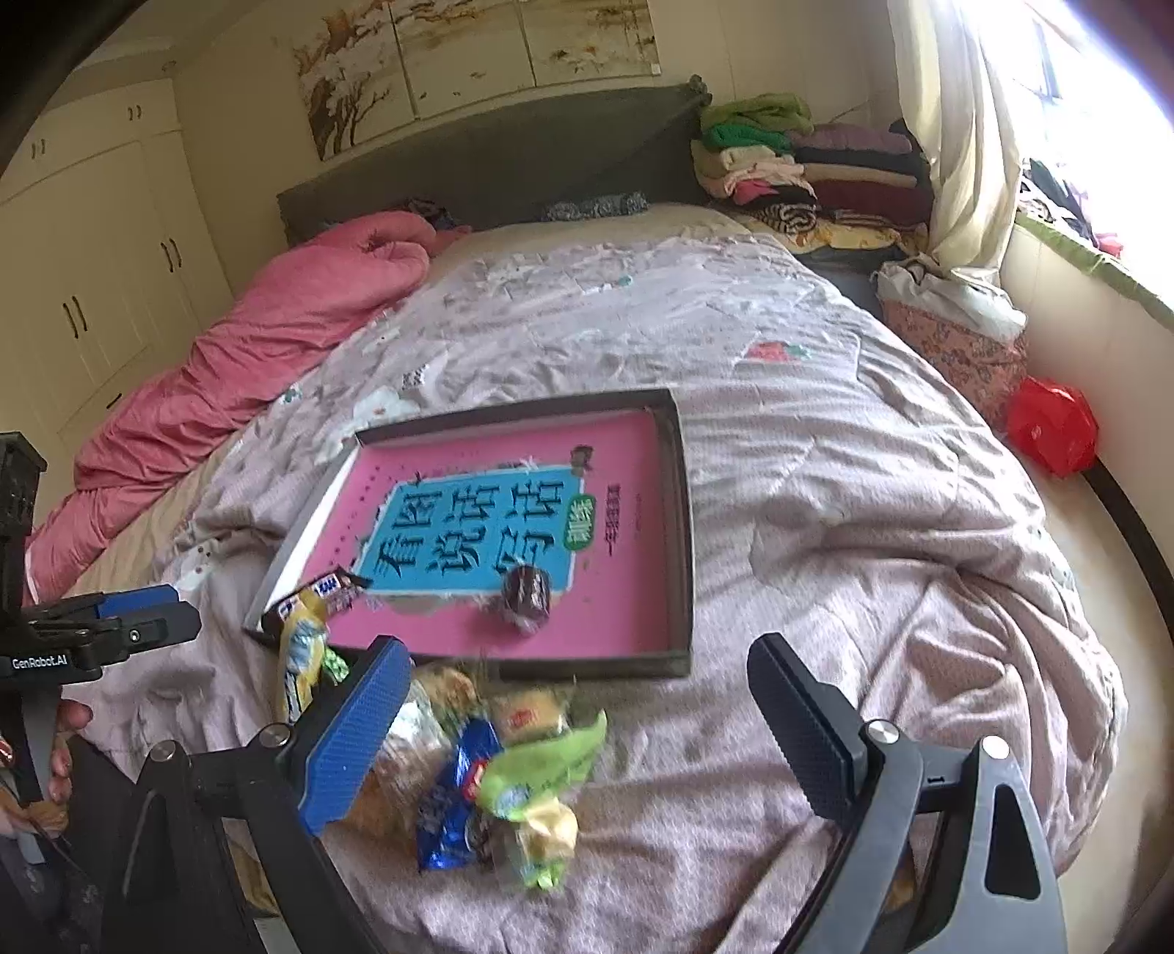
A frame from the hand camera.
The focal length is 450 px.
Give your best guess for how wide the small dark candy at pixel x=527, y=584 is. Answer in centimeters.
2.5 centimeters.

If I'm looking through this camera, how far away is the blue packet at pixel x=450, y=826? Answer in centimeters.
13.8 centimeters.

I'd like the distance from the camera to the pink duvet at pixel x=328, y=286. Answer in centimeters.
68.5 centimeters.

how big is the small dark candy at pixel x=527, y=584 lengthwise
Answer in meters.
0.037 meters.

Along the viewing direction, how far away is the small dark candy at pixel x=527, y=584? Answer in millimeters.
242 millimeters.

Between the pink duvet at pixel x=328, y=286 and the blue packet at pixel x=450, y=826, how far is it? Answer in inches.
35.2 inches.

